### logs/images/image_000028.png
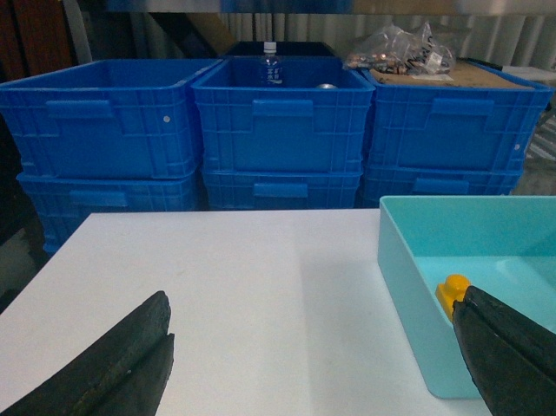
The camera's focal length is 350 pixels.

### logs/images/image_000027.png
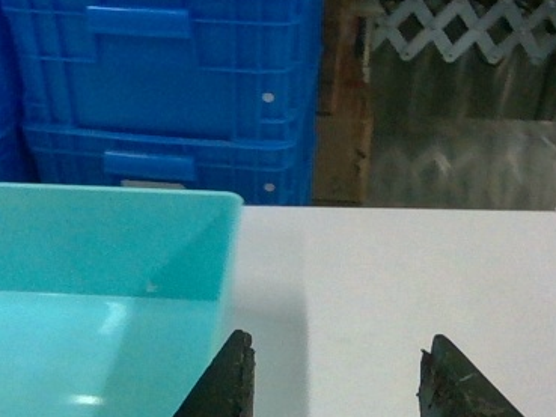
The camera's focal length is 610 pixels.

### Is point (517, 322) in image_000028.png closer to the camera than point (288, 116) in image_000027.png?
yes

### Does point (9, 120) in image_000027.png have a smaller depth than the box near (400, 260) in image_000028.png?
no

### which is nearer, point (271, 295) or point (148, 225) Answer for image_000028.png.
point (271, 295)

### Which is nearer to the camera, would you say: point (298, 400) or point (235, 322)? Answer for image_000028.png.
point (298, 400)

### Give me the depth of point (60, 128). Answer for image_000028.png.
22.7 inches

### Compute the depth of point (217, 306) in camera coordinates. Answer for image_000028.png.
17.2 inches

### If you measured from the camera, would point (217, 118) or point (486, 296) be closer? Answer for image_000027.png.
point (486, 296)

